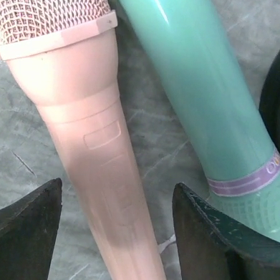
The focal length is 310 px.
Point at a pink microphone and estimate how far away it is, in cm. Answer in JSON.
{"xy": [102, 157], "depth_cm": 13.4}
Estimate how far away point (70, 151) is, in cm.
13.2
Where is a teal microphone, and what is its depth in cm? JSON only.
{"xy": [205, 99], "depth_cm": 12.8}
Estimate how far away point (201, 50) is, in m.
0.122
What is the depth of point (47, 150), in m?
0.173
